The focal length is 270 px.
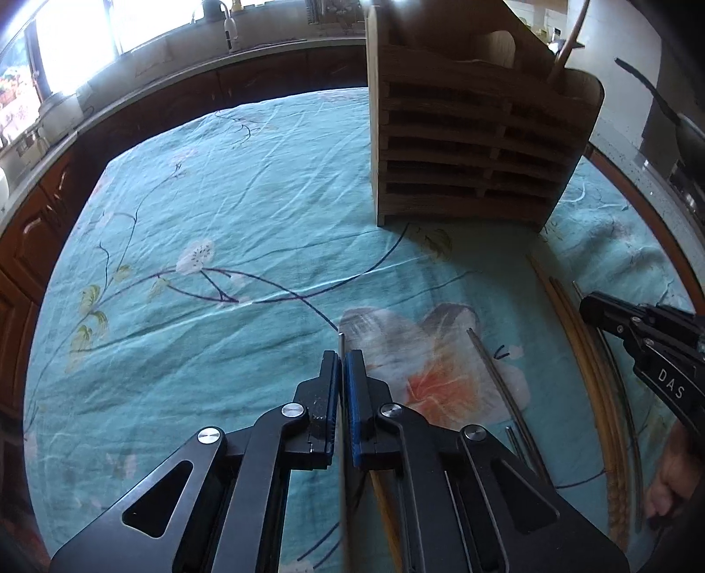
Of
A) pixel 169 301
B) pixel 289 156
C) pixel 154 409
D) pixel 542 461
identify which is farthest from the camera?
pixel 289 156

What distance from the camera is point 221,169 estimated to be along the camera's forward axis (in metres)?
0.231

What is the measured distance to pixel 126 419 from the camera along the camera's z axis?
0.346ft

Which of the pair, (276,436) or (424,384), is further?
(424,384)

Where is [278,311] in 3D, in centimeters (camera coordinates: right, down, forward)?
(-3.3, 1.2, 14.3)

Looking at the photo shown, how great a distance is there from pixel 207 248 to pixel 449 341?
6.42 inches

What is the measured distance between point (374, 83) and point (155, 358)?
0.193 meters

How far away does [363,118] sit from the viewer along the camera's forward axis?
281 mm

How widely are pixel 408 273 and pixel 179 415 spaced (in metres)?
0.148

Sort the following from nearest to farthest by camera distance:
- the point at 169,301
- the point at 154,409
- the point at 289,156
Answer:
1. the point at 154,409
2. the point at 169,301
3. the point at 289,156

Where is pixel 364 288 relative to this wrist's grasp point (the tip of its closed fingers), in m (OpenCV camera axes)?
(0.014, -0.035, 0.019)

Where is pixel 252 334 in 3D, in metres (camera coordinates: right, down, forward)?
(-0.045, 0.024, 0.136)

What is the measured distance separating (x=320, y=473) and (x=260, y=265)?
12.0 centimetres

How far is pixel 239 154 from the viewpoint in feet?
0.805

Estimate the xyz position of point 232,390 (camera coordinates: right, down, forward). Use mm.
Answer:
(-52, 49, 119)

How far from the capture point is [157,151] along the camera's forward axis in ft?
0.935

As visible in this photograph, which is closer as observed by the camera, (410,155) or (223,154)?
(410,155)

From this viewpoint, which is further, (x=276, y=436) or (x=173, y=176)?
(x=173, y=176)

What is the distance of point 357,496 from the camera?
0.299ft

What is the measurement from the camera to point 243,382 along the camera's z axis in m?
0.122

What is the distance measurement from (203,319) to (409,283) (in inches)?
4.68

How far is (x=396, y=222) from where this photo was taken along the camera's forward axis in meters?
0.177

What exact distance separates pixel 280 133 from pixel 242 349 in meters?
0.246

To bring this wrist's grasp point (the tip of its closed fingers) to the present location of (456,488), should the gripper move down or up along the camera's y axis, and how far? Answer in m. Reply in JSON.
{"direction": "down", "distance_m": 0.020}

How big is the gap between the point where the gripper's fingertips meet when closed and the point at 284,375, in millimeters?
27

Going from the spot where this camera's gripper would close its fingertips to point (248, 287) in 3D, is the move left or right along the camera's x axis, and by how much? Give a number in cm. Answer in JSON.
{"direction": "left", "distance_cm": 5.3}

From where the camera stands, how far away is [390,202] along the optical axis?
16.1 centimetres
